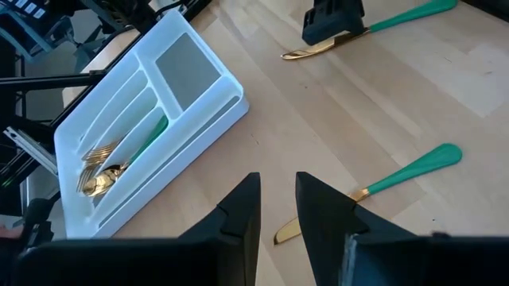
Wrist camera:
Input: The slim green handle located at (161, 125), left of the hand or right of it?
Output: Left, no doubt.
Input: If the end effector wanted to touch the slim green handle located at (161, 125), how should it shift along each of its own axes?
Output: Move the gripper 6.6 in to the left, 3.0 in down and 13.1 in forward.
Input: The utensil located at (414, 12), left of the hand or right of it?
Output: Right, no doubt.
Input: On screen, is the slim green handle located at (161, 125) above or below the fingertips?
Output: In the photo, the slim green handle located at (161, 125) is above the fingertips.
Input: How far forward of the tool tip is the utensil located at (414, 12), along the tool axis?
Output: Looks like 11.1 in.
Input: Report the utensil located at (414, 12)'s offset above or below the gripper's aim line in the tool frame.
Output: The up/down move of the end effector in its own frame that lines it up with the utensil located at (414, 12) is 3.8 in up.
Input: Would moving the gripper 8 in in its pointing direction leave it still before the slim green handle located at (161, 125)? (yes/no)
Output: yes
